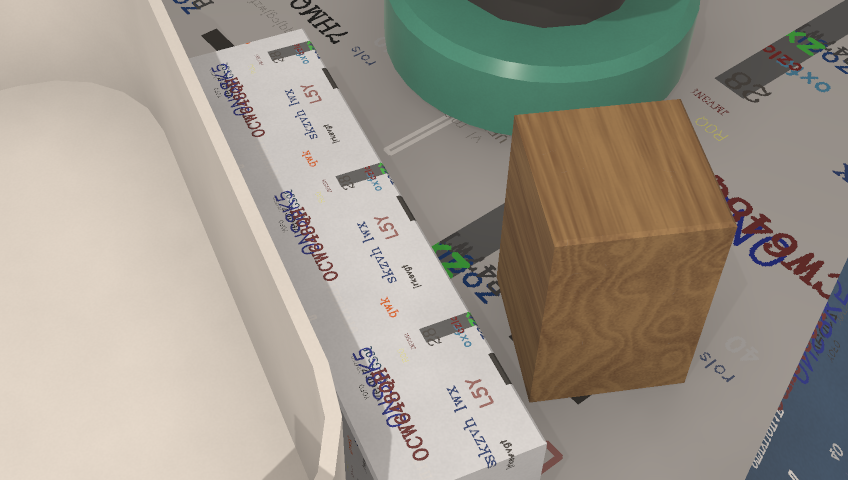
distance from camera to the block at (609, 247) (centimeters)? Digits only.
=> 30.5
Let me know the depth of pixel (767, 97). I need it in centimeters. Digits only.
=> 45.1
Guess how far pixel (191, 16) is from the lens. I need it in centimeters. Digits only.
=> 47.5
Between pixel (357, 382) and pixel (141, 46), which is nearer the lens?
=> pixel (357, 382)
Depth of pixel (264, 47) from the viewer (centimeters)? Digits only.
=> 40.4
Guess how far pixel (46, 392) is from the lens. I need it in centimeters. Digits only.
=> 35.4
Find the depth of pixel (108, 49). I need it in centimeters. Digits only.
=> 42.6
